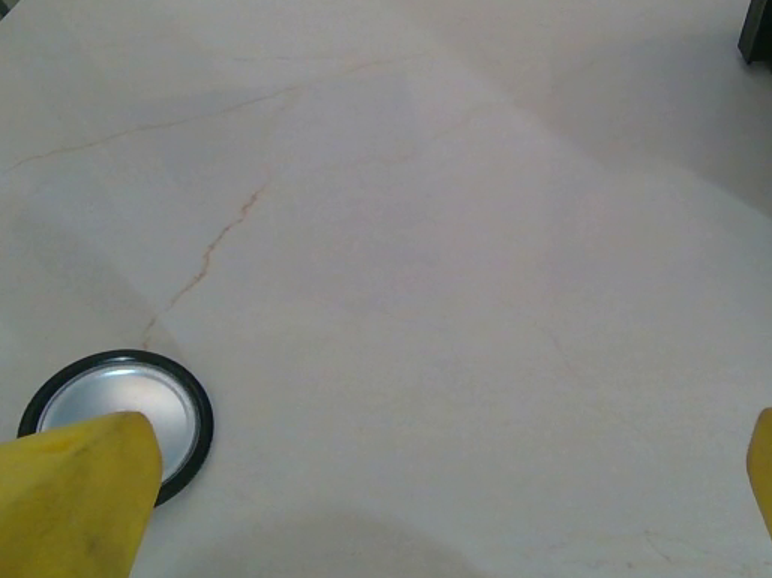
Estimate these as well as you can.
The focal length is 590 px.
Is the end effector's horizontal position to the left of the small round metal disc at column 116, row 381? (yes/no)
No.

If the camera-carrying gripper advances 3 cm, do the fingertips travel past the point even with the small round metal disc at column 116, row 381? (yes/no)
No.

